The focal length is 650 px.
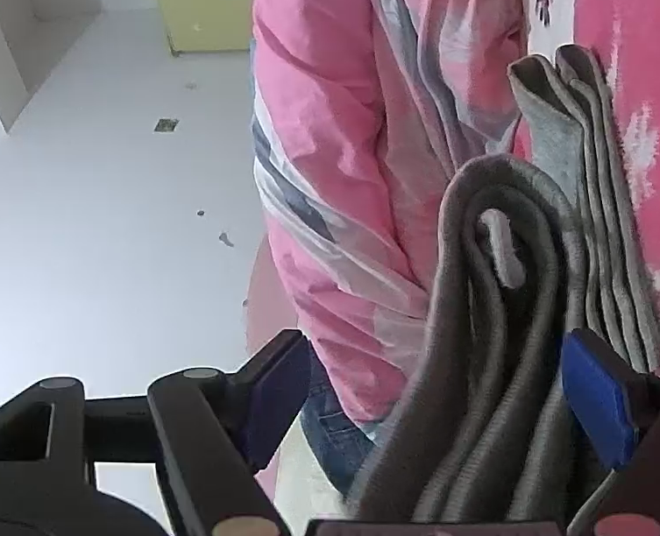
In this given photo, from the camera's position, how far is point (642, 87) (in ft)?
0.60

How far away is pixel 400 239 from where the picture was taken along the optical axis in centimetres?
70.4

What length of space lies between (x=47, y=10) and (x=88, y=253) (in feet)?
5.39

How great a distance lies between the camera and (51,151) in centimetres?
237.1

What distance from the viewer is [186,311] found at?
186.2 centimetres

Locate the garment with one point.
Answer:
(506, 315)

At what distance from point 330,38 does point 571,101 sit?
38.8 cm

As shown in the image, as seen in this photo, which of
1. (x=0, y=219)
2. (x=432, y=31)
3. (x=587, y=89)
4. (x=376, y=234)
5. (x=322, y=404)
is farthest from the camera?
(x=0, y=219)

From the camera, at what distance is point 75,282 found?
1.98 meters

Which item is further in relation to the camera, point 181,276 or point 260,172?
point 181,276

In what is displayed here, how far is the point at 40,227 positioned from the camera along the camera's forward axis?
2141 millimetres

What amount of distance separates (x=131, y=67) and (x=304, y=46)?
7.476ft

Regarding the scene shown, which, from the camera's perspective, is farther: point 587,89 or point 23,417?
point 587,89

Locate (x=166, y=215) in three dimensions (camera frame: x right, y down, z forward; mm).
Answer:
(-532, -159, 2093)

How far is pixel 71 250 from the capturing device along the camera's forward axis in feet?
6.76

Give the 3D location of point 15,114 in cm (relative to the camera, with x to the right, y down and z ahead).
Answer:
(-137.1, -60.6, 253.9)

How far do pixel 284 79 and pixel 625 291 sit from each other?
502mm

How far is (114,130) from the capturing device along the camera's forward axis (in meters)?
2.39
